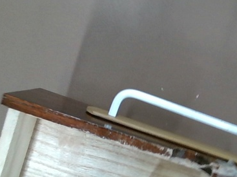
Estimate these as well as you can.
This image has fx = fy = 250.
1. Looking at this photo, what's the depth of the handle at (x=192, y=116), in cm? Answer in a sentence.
In camera coordinates, the handle at (x=192, y=116) has a depth of 22.8 centimeters.
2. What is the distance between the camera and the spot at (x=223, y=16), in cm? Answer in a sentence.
Looking through the camera, the spot at (x=223, y=16) is about 34.4 centimeters away.
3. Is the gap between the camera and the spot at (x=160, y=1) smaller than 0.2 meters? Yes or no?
no
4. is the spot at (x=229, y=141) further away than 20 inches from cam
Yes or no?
no
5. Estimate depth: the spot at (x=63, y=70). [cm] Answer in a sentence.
The depth of the spot at (x=63, y=70) is 37.2 centimeters.
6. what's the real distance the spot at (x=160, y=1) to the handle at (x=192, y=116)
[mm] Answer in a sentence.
The segment joining the spot at (x=160, y=1) and the handle at (x=192, y=116) has a length of 189 millimeters.
